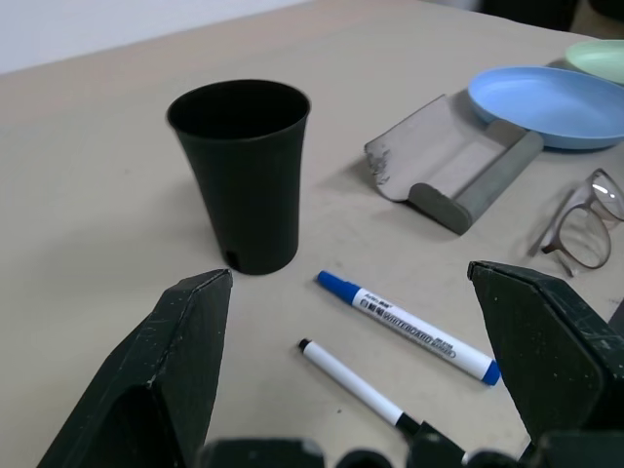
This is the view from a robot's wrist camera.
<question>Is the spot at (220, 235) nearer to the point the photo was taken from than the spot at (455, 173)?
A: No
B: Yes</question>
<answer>B</answer>
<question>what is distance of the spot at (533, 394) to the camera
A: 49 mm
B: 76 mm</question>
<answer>B</answer>
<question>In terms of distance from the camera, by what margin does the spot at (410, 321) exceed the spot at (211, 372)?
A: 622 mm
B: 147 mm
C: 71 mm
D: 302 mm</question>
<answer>B</answer>
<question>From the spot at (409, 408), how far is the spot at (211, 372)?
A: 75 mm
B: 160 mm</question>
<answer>B</answer>
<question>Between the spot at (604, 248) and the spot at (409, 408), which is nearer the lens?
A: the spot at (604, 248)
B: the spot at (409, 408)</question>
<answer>B</answer>
